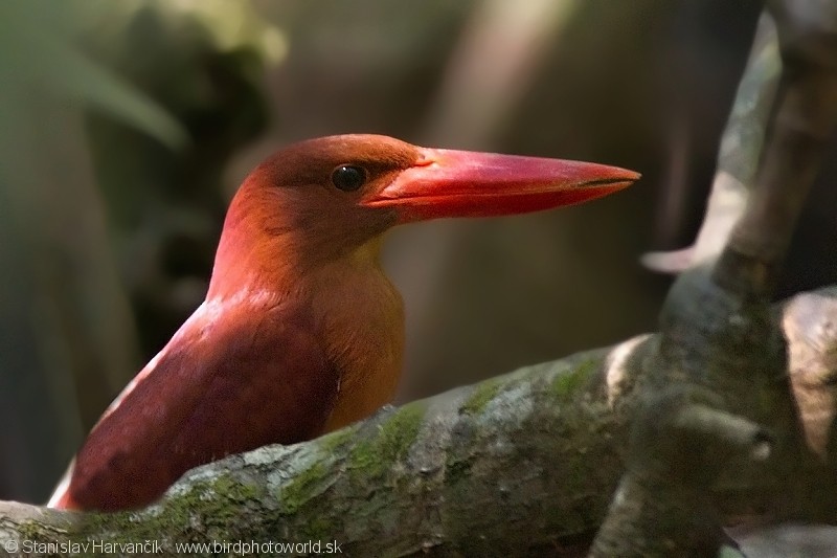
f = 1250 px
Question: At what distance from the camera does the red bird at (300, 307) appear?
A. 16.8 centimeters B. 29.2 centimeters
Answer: B. 29.2 centimeters

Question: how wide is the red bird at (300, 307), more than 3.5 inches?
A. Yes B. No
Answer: B. No

